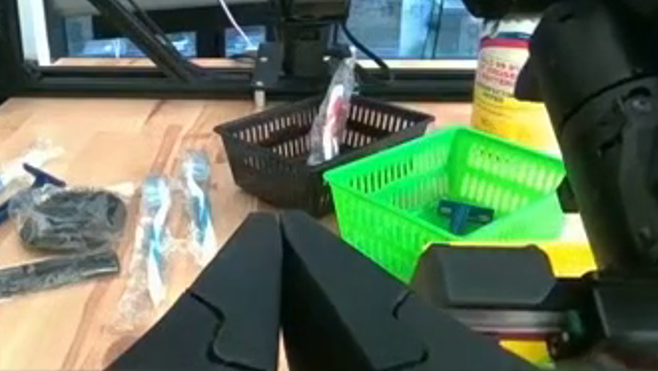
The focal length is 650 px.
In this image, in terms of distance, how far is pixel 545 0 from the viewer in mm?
278

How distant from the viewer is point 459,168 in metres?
0.563

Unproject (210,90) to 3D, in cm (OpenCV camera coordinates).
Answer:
(-15.1, -12.0, 80.1)

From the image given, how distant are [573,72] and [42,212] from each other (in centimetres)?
38.6

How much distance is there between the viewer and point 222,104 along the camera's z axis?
0.776 meters

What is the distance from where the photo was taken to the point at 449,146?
0.562 metres

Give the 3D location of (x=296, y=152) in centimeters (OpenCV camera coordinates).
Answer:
(-3.3, -3.2, 61.3)

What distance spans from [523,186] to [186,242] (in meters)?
0.260

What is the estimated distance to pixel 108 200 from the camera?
50.0 cm

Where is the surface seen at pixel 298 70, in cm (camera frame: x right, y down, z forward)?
(-3.8, -13.7, 76.6)

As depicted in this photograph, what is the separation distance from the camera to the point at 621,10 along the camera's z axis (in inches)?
9.65

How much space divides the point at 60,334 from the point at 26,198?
17.0 cm

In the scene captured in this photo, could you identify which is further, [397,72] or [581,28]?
[397,72]

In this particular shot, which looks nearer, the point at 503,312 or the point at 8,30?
the point at 503,312

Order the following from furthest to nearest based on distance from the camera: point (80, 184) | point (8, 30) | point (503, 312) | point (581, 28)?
point (8, 30) > point (80, 184) > point (581, 28) > point (503, 312)

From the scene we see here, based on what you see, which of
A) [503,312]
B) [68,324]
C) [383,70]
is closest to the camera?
[503,312]

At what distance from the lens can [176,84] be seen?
80.2cm

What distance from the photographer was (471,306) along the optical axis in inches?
8.49

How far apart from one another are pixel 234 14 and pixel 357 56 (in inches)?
15.47

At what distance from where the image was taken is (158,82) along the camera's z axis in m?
0.802

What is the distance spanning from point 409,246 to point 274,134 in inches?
8.26

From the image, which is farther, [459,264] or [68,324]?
[68,324]

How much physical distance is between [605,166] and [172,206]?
0.353 m
